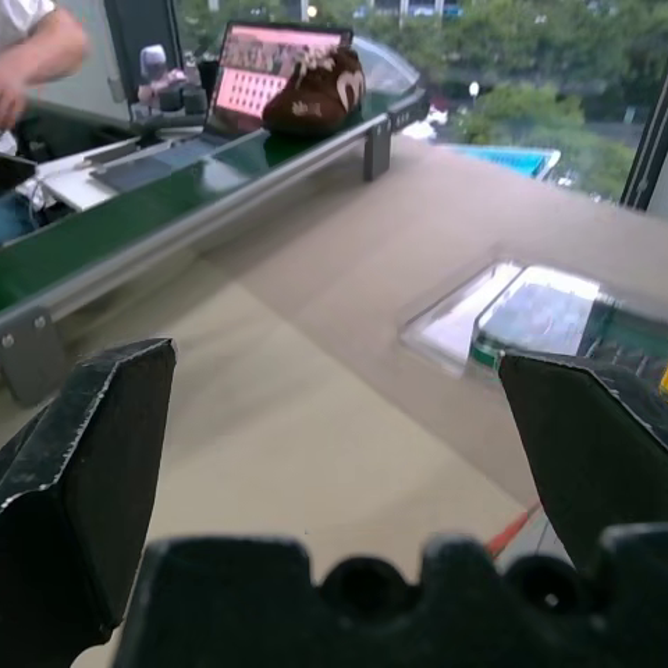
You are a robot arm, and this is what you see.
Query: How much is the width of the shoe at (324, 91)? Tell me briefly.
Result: Just about 2.9in.
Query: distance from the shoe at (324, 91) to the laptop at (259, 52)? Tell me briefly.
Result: Around 15.1in.
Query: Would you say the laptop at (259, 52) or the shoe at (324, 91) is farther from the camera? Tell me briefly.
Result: The laptop, it's more distant.
